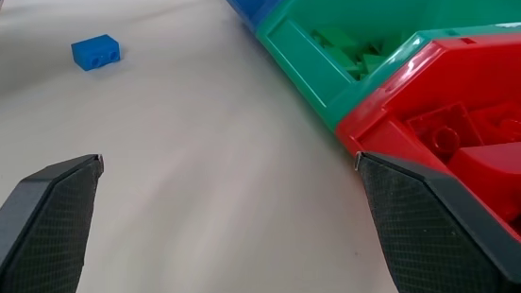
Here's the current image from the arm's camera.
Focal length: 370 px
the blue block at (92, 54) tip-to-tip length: 3 cm
